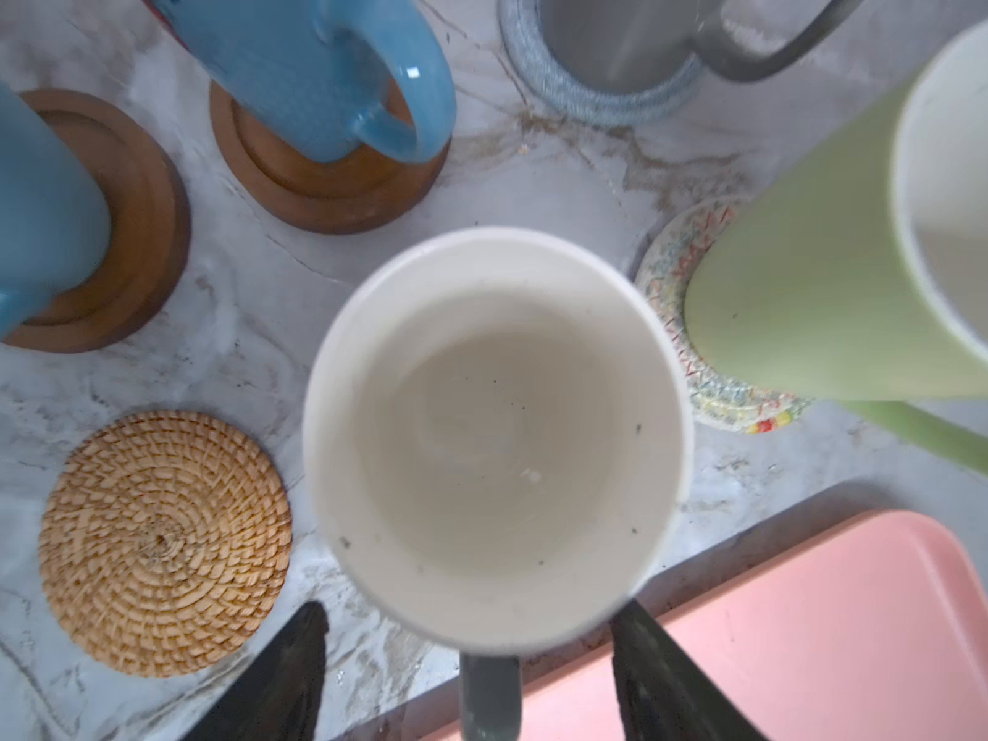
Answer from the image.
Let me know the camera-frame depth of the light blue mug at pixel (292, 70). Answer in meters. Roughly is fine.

0.12 m

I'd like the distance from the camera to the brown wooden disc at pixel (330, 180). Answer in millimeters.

176 mm

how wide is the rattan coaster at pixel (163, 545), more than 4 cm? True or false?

true

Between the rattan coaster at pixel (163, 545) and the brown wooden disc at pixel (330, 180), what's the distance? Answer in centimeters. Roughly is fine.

16 cm

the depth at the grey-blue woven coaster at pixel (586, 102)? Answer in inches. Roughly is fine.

7 in

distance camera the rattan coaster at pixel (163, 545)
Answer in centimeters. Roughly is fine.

17 cm

